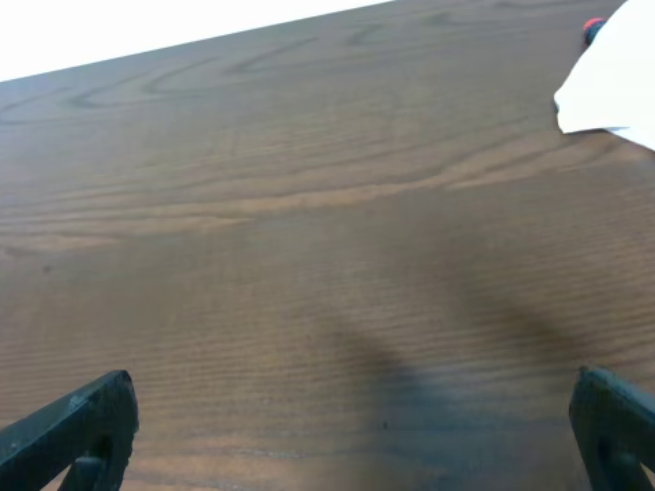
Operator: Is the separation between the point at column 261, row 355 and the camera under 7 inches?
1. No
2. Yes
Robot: 1
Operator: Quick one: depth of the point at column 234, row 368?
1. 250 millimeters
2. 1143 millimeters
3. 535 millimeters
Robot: 1
